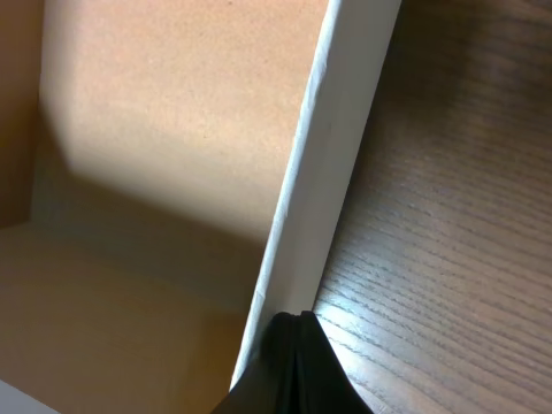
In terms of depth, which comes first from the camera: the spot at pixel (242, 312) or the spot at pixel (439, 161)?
The spot at pixel (439, 161).
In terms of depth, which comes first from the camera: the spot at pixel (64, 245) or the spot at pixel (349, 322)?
The spot at pixel (349, 322).
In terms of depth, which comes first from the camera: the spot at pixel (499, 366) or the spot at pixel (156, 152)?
The spot at pixel (499, 366).
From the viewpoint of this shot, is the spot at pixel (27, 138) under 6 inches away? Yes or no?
No.
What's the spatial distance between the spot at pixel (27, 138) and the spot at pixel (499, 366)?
10.8 inches.
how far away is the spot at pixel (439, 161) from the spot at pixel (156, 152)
5.5 inches.
